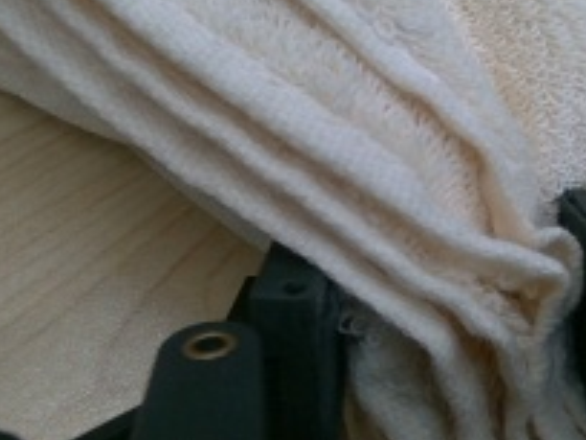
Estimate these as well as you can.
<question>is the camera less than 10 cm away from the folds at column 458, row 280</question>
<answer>yes</answer>
